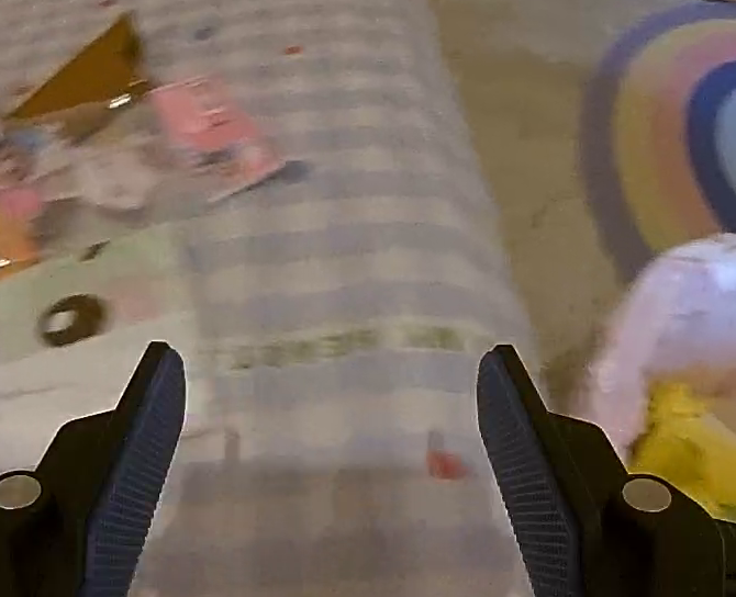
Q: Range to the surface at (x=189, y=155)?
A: 288 mm.
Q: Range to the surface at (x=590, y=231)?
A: 798 mm.
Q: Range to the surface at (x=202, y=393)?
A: 217 mm.
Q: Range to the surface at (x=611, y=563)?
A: 72 mm.
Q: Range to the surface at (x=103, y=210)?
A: 271 mm.
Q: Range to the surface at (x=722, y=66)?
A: 980 mm.
